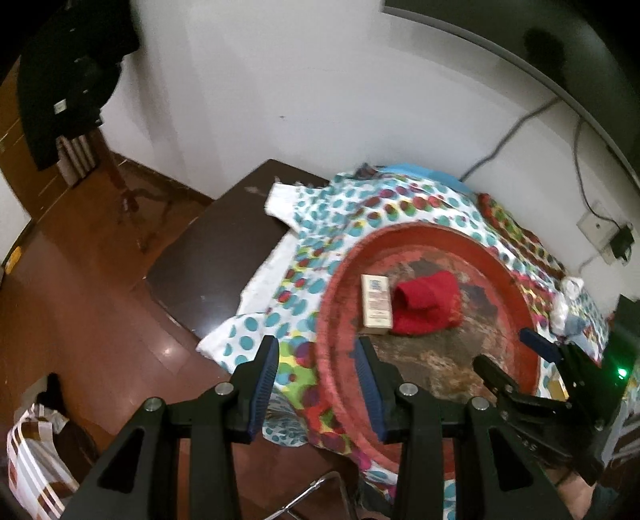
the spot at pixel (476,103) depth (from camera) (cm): 28
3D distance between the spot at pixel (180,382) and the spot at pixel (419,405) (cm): 93
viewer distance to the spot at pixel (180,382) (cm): 74
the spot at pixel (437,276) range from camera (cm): 26
